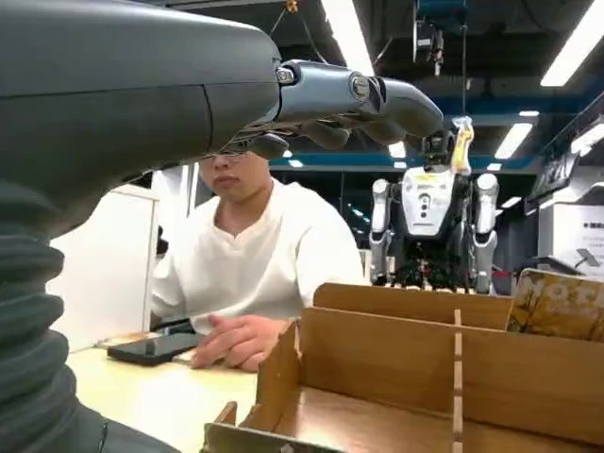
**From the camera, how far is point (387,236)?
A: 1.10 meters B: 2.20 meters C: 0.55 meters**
B

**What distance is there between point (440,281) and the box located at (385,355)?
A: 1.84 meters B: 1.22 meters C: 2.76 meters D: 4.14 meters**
A

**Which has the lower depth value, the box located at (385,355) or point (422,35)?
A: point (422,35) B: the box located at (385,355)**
B

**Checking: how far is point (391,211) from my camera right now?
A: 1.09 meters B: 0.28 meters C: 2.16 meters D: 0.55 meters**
C

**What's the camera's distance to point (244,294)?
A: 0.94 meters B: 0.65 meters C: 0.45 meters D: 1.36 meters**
A

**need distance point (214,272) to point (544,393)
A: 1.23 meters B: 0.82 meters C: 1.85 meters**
B

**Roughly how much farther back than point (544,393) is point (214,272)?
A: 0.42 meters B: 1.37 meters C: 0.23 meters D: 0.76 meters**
D

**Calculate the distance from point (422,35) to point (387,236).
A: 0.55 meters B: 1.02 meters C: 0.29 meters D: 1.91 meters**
B

